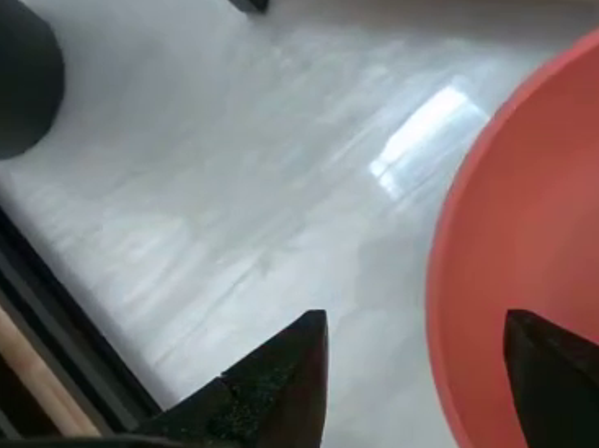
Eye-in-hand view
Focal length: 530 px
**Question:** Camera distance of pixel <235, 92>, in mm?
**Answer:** Approx. 260 millimetres

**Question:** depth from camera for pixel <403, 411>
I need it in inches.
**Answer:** Approx. 9.2 inches

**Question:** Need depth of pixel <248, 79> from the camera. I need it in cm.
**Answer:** Approx. 25.8 centimetres

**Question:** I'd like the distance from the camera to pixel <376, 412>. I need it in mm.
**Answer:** Approx. 238 millimetres

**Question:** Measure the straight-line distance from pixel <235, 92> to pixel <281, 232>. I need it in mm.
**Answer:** Approx. 70 millimetres

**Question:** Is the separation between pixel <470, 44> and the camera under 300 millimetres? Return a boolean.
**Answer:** True

